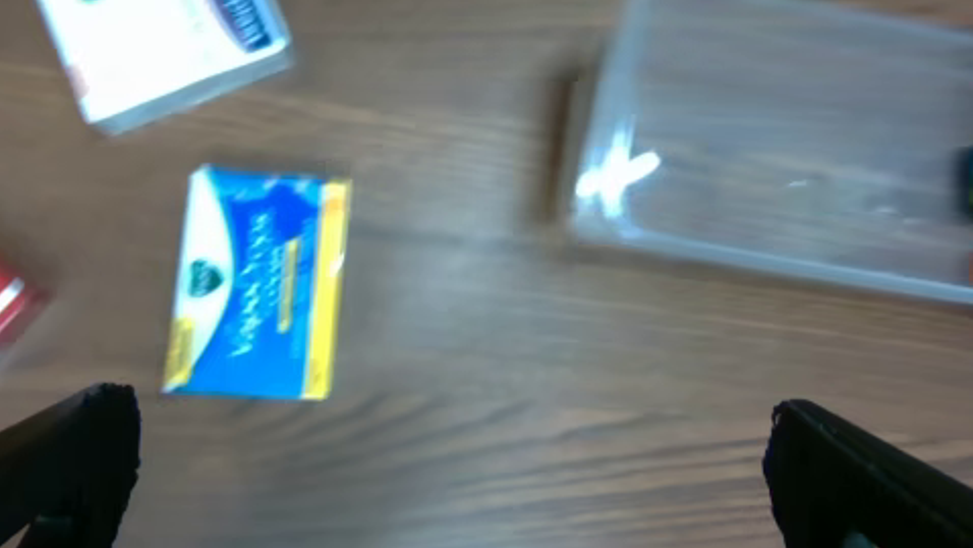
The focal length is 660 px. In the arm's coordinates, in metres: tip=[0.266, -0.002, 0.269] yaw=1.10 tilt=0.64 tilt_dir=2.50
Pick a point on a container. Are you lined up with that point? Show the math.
Container: at (788, 108)
Where the gripper would land if it went straight down: (381, 332)
Error right in the image ≈ 0.254 m
Error up in the image ≈ 0.142 m
Image right, in the arm's axes = (cos(yaw), sin(yaw)) = (cos(1.10), sin(1.10)) = (0.454, 0.891)
Image up, in the arm's axes = (-sin(yaw), cos(yaw)) = (-0.891, 0.454)
Move = error right × image right + error up × image up = 0.254 × (0.454, 0.891) + 0.142 × (-0.891, 0.454) = (-0.011, 0.291) m
New position = tip + move = (0.266, -0.002) + (-0.011, 0.291) = (0.255, 0.289) m
Length of the move = √((-0.011)² + 0.291²) = 0.291 m
Lined up (within 0.02 m)? 0.291 ≥ 0.02, so no
